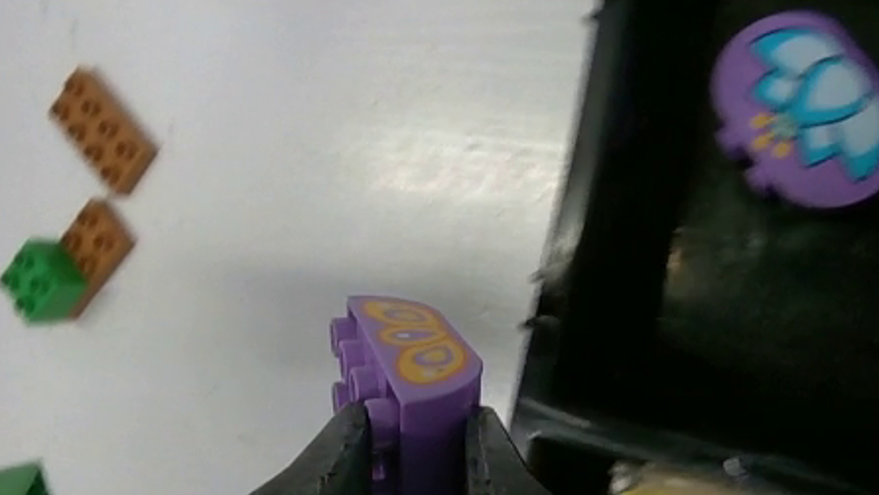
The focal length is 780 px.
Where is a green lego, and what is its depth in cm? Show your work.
Position in the image: (44, 279)
Opposite edges: (15, 254), (72, 311)
Size in pixels = √((72 − 15)² + (311 − 254)²) = 81 px
Physical size ≈ 3.9 cm
Distance from the camera = focal length × physical size / size in pixels = 780 × 3.9 / 81 = 37.6 cm
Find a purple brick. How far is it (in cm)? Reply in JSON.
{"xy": [406, 363], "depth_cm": 14.9}
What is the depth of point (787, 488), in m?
0.193
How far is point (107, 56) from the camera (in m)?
0.389
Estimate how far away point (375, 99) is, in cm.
32.6
